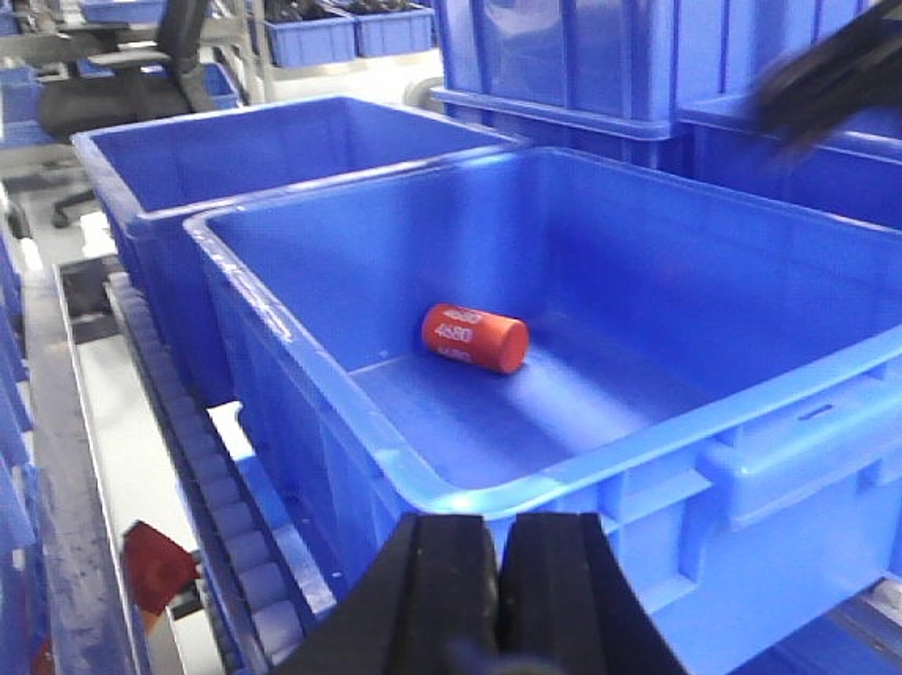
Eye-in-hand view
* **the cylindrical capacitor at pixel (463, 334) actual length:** 9.2 centimetres.
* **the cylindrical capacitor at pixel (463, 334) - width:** 4.4 centimetres.
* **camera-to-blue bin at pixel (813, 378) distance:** 29.6 centimetres.
